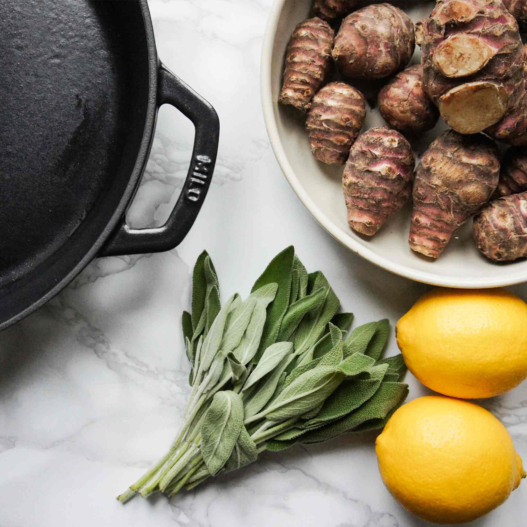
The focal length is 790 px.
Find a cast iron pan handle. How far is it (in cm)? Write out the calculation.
Position in the image: (193, 176)
Opposite edges: (152, 252), (201, 97)
Apparent size = √((201 − 152)² + (252 − 97)²) = 163 px
Actual size ≈ 8.1 cm
Distance = focal length × actual size ÷ apparent size = 790 × 8.1 ÷ 163 = 39.3 cm
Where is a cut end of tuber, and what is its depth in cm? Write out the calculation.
Position in the image: (473, 106)
Opposite edges: (441, 114), (508, 97)
Apparent size = √((508 − 441)² + (114 − 97)²) = 69 px
Actual size ≈ 3.3 cm
Distance = focal length × actual size ÷ apparent size = 790 × 3.3 ÷ 69 = 37.8 cm
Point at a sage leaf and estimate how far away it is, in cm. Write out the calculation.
Position in the image: (281, 298)
Opposite edges: (256, 360), (285, 248)
Apparent size = √((285 − 256)² + (360 − 248)²) = 116 px
Actual size ≈ 6.2 cm
Distance = focal length × actual size ÷ apparent size = 790 × 6.2 ÷ 116 = 42.2 cm
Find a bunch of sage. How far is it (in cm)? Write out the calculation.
Position in the image: (273, 373)
Opposite edges: (117, 497), (387, 320)
Apparent size = √((387 − 117)² + (497 − 320)²) = 323 px
Actual size ≈ 17.0 cm
Distance = focal length × actual size ÷ apparent size = 790 × 17.0 ÷ 323 = 41.6 cm
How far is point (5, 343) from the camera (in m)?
0.450
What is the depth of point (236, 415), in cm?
39.9
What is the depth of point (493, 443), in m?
0.396
